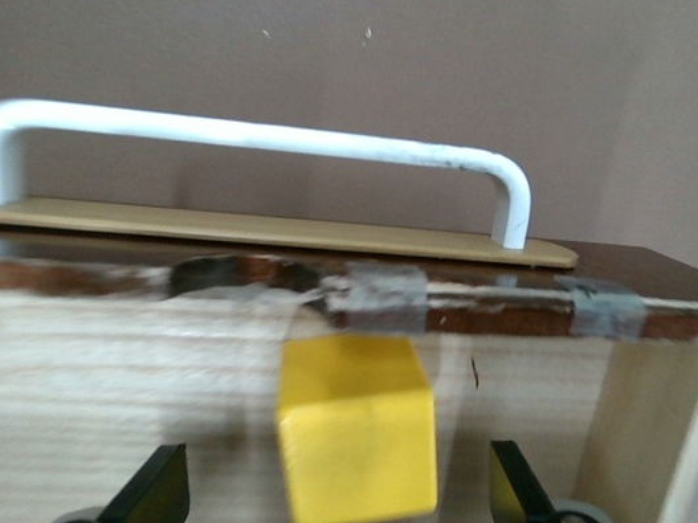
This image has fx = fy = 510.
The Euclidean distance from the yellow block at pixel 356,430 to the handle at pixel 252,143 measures 9.1 centimetres.
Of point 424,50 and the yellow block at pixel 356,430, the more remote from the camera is point 424,50.
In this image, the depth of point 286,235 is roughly 15.0 centimetres.
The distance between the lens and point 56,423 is 20.1 centimetres.
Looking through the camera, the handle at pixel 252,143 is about 14.8 centimetres away.
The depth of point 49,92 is 27.4 centimetres.
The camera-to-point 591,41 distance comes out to 28.9 centimetres.
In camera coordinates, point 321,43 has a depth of 27.7 centimetres.
